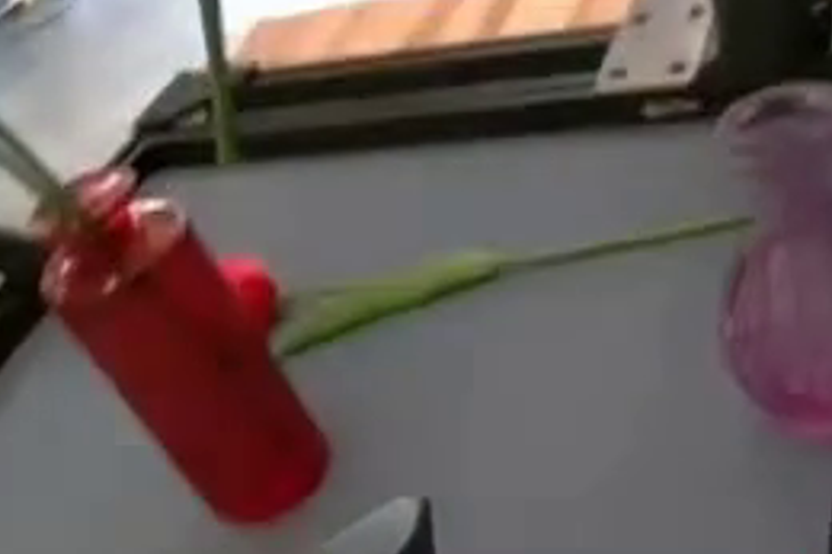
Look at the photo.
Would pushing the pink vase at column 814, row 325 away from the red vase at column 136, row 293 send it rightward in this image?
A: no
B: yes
B
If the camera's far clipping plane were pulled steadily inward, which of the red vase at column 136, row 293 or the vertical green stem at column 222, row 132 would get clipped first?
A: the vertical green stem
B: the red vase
A
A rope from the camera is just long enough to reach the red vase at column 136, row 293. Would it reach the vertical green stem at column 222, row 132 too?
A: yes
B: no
B
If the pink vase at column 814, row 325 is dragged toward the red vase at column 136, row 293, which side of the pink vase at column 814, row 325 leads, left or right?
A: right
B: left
B
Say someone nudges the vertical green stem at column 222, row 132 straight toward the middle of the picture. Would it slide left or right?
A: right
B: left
A
